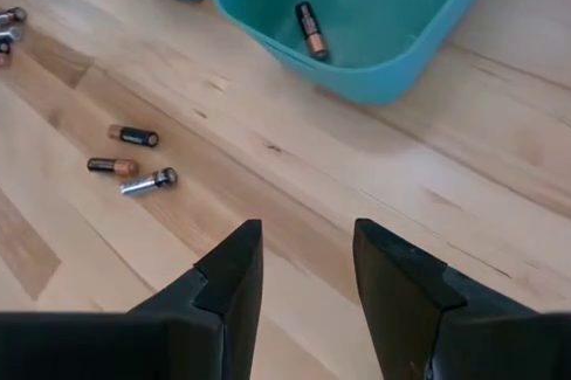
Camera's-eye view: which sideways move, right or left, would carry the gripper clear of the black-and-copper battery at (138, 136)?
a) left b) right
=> b
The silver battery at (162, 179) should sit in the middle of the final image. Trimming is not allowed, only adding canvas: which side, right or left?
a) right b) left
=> b
